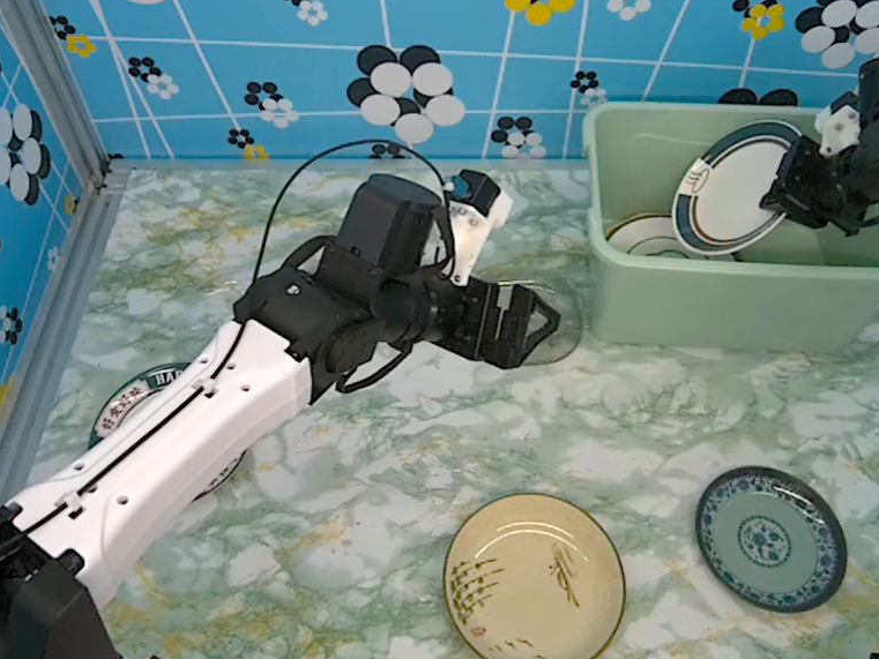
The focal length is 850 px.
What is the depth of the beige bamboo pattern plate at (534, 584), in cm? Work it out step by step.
Opposite edges: (452, 543), (615, 625)
Physical size ≈ 17.6 cm
Size in the image = sqrt((615 - 452)^2 + (625 - 543)^2) = 182 px
Distance from the camera = focal length * physical size / size in the image = 850 * 17.6 / 182 = 82.2 cm
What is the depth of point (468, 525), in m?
0.87
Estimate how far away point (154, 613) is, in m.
0.84
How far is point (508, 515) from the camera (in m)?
0.89
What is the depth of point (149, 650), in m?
0.82
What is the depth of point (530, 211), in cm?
118.2
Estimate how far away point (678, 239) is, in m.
1.01
